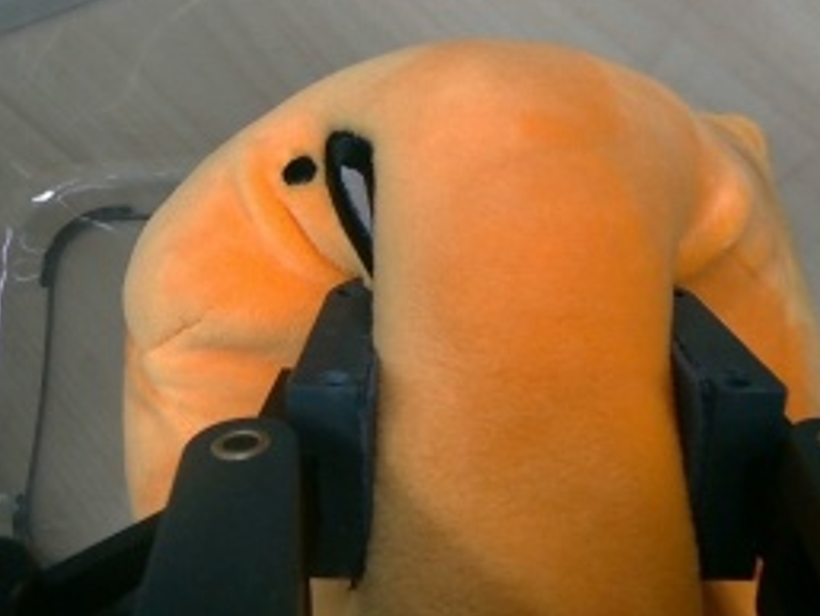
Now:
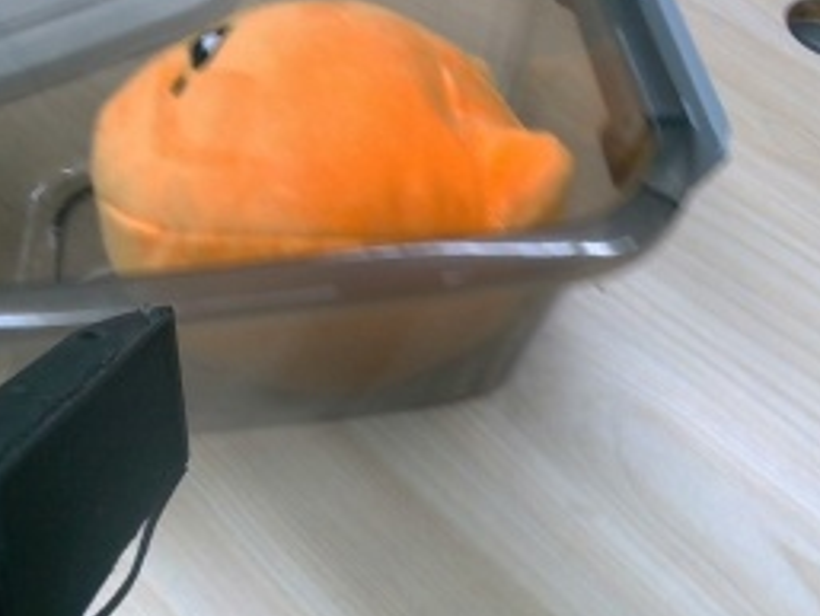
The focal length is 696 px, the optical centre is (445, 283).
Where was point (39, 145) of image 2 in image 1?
[23, 131]
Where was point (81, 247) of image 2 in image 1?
[85, 314]
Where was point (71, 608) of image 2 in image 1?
on the gripper
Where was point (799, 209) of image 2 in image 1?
out of view
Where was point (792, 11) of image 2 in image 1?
out of view
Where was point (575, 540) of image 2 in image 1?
out of view
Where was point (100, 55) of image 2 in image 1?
out of view
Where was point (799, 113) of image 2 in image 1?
out of view
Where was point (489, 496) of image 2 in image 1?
out of view
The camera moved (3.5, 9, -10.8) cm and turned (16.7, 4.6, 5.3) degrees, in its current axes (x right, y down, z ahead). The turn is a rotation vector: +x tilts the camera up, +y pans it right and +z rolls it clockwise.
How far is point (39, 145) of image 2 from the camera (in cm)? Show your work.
Same point in image 1: (23, 131)
Lens distortion: small
With the camera's turn undone = (23, 131) rotated by (-16.7, -4.6, -5.3) degrees = (-55, 377)
Shift in y = 377 - 145 = 232 px
Pixels from centre = 377 - 283 = 94 px
Depth = (focal length * move down - pixels from centre * move ahead) / shift = (696 * 9 - 94 * (-10.8)) / 232 = (6264 - (-1015.2)) / 232 = 7279.2 / 232 = 31.4 cm
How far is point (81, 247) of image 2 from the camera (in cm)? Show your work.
Same point in image 1: (85, 314)
Lens distortion: small
With the camera's turn undone = (85, 314) rotated by (-16.7, -4.6, -5.3) degrees = (-2, 574)
Shift in y = 574 - 247 = 327 px
Pixels from centre = 574 - 283 = 291 px
Depth = (focal length * move down - pixels from centre * move ahead) / shift = (696 * 9 - 291 * (-10.8)) / 327 = (6264 - (-3142.8)) / 327 = 9406.8 / 327 = 28.8 cm
